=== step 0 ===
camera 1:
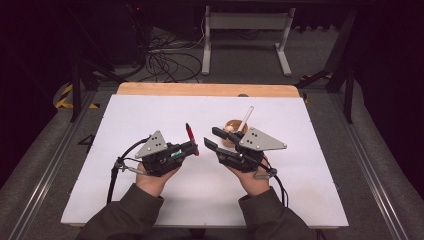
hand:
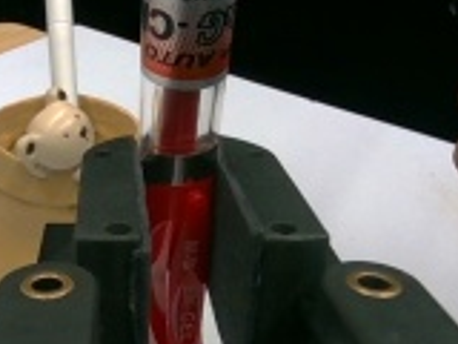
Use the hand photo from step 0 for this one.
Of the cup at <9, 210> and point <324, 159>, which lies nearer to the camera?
the cup at <9, 210>
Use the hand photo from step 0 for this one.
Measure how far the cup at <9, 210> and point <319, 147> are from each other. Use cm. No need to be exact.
27 cm
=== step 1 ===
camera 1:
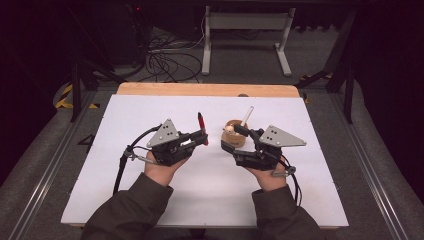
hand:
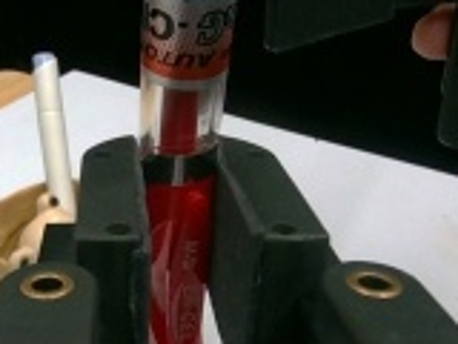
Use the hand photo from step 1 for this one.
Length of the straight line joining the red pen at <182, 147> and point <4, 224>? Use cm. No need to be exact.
22 cm
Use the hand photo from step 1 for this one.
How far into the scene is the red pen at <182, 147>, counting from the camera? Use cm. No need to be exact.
I'd estimate 8 cm.
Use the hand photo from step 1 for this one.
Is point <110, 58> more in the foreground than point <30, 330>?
no
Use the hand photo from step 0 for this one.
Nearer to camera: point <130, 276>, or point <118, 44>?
Point <130, 276> is nearer.
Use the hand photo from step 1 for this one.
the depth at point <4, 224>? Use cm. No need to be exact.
Roughly 28 cm.
